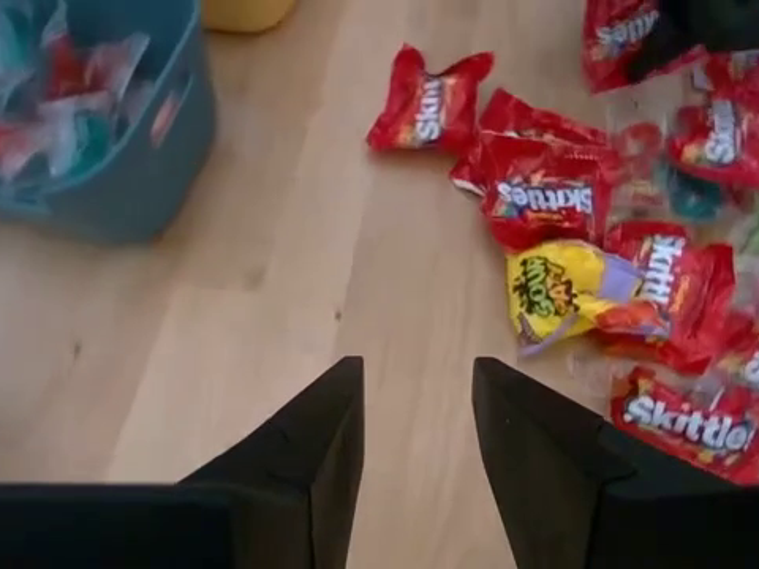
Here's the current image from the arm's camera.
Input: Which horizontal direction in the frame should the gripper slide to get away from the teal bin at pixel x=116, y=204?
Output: Right
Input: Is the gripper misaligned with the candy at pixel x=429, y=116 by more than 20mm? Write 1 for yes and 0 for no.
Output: 1
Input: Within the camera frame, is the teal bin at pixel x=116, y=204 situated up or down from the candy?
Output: Down
